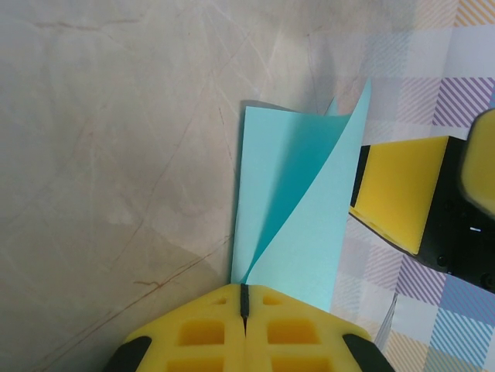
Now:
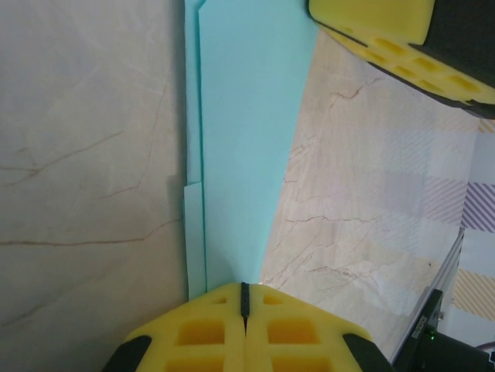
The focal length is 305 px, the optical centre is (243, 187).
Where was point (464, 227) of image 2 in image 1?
[397, 293]
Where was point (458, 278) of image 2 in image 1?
[389, 338]
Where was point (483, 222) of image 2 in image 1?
[412, 290]
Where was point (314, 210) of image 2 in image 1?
hidden
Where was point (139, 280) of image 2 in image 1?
out of view
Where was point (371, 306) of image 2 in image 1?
out of view
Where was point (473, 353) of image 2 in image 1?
out of view
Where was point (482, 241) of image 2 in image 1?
[411, 307]
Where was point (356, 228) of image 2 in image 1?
hidden
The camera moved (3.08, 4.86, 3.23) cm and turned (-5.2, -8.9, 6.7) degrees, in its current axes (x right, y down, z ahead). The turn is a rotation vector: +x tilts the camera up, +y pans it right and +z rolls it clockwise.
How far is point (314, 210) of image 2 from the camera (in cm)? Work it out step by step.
In image 1: hidden, so can't triangulate
Depth by eye ≈ 12.4 cm
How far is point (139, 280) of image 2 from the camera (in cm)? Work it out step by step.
In image 1: out of view, so can't triangulate
Depth by eye ≈ 6.9 cm
